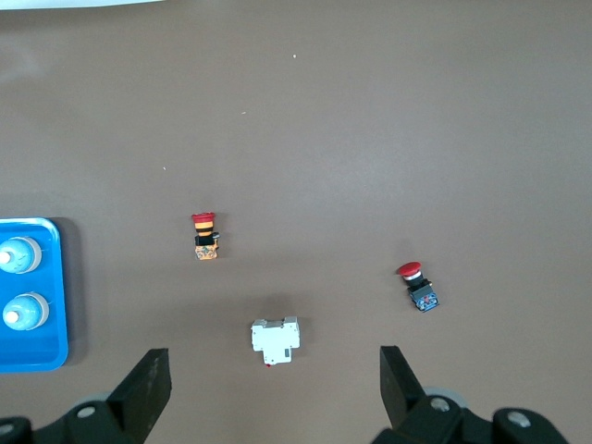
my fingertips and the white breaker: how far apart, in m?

Around 0.446 m

